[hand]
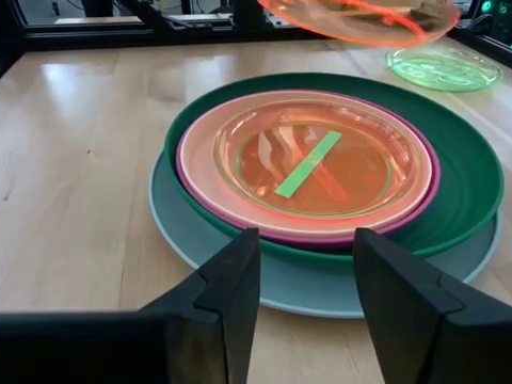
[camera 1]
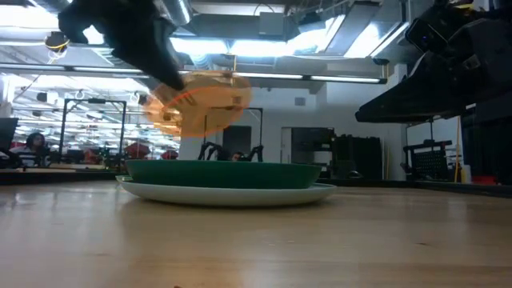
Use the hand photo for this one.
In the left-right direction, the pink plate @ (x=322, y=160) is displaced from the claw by 28 mm to the right.
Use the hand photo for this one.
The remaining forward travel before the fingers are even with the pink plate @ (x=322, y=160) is 171 mm.
